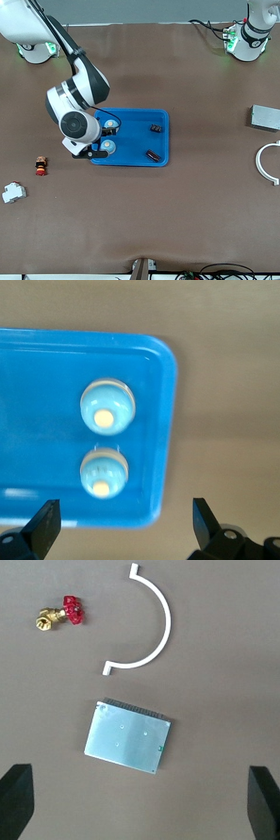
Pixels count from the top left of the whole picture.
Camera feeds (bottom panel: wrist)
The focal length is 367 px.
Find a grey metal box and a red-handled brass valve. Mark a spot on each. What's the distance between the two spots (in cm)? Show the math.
Grey metal box: at (128, 736), depth ≈ 63.0 cm
Red-handled brass valve: at (60, 613), depth ≈ 62.0 cm
Offset in the image plane ≈ 24.1 cm
Depth offset = 63.0 − 62.0 = 1.0 cm
Straight-line distance = √(offset in the image plane² + depth offset²) = √(24.1² + 1.0²) = 24.1 cm
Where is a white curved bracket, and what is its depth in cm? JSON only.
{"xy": [168, 620], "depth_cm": 62.8}
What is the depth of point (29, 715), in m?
0.67
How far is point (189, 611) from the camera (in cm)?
64.0
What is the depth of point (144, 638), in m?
0.65
